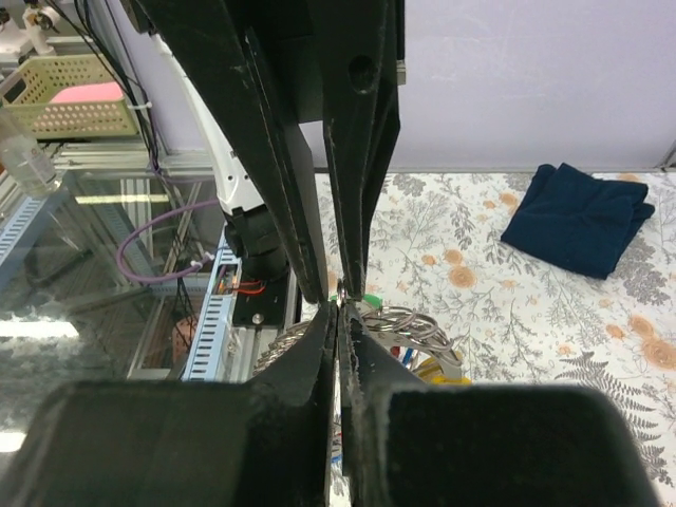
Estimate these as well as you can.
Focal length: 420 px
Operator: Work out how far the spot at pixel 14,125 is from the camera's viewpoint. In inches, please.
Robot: I'd say 26.2 inches.
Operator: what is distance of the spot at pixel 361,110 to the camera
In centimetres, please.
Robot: About 11.8 centimetres.
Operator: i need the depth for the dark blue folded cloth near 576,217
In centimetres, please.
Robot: Approximately 63.8 centimetres.
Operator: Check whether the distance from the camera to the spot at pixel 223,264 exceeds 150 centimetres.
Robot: no
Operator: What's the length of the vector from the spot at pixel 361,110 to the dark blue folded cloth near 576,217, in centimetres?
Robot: roughly 63.1 centimetres
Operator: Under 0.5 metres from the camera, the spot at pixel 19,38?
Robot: no
